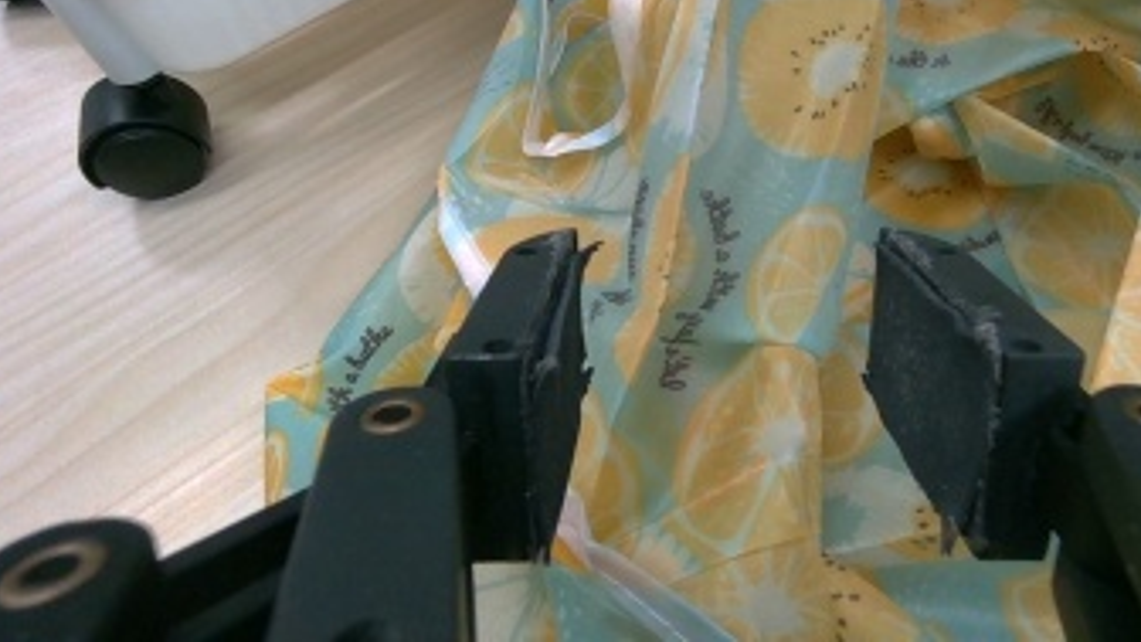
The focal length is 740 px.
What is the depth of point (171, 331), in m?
0.218
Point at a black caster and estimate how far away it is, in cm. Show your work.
Position in the image: (140, 120)
Endpoints: (144, 83), (144, 198)
Size in pixels = 198 - 83 = 115 px
Actual size: about 3.8 cm
Distance from the camera = focal length * actual size / size in pixels = 740 * 3.8 / 115 = 24.5 cm
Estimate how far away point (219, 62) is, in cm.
22.6
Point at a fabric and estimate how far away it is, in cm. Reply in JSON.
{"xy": [935, 32], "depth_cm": 20.3}
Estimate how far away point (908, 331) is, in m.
0.093
